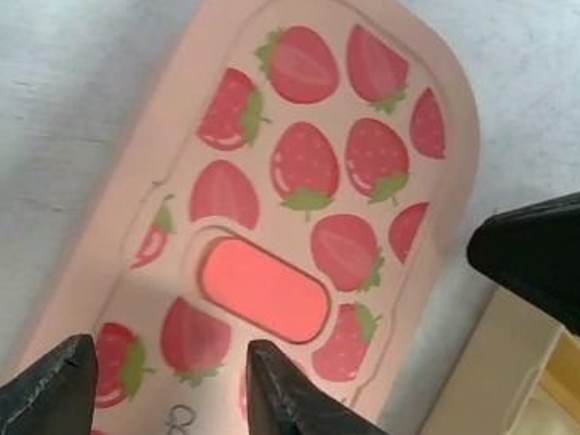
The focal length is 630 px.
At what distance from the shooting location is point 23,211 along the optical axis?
18.7cm

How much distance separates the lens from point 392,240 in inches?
7.52

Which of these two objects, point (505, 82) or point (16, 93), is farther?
point (505, 82)

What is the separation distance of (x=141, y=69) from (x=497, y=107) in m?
0.15

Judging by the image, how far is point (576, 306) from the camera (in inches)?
6.72

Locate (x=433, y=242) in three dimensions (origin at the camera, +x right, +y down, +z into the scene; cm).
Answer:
(4.3, 0.8, 19.9)

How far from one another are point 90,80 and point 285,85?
68 mm

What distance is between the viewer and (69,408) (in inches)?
4.63

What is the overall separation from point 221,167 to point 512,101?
168mm

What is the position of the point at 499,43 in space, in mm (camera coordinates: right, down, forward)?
(85, -71, 284)

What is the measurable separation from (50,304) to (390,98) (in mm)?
112

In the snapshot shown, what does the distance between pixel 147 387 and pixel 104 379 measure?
0.01m

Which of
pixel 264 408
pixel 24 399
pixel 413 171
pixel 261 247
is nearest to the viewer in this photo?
pixel 24 399

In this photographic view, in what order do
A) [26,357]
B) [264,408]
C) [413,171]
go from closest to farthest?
[264,408] < [26,357] < [413,171]

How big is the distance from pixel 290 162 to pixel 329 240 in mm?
25

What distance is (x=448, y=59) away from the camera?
0.663 ft

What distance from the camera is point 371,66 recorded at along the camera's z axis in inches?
7.40

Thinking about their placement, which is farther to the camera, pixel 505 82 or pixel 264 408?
pixel 505 82

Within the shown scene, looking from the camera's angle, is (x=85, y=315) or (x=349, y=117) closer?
(x=85, y=315)

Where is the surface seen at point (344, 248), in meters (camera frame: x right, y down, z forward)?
(0.015, 0.009, 0.183)

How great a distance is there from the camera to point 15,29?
0.622 feet

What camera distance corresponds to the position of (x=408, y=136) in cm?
19.4

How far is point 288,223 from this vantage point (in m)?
0.17
